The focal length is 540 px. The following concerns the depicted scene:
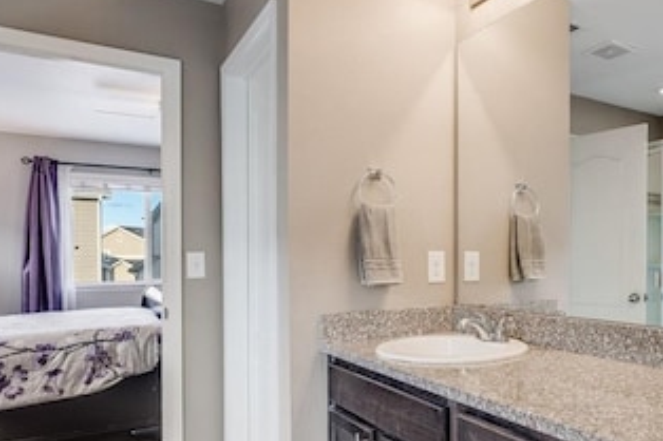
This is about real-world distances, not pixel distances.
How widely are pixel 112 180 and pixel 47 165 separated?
0.57 metres

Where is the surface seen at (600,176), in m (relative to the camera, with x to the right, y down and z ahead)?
(0.84, -0.14, 1.55)

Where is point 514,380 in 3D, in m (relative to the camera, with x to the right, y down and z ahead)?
(0.45, 0.39, 1.23)

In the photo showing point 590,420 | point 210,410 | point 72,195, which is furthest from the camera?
point 72,195

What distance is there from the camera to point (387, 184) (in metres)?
1.98

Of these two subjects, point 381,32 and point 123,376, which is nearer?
point 381,32

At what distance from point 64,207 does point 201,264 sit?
405 centimetres

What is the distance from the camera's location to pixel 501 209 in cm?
189

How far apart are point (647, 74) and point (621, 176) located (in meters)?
0.30

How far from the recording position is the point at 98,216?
6.60 meters

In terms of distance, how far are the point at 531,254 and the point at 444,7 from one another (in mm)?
1041

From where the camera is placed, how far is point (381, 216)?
1.89 m

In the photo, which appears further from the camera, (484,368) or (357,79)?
(357,79)

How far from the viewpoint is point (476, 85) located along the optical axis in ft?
6.66

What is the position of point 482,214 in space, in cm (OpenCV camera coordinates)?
(57, -2, 196)

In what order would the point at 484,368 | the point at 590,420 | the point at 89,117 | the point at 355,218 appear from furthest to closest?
the point at 89,117 → the point at 355,218 → the point at 484,368 → the point at 590,420

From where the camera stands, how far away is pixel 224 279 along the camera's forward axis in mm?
2820

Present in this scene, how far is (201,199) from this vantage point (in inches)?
110

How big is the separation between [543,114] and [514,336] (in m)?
0.78

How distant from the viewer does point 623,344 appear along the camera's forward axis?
4.47 feet

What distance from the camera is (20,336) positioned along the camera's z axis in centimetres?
377

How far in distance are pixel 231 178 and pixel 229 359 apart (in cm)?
86

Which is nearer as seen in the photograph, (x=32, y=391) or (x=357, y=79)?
(x=357, y=79)
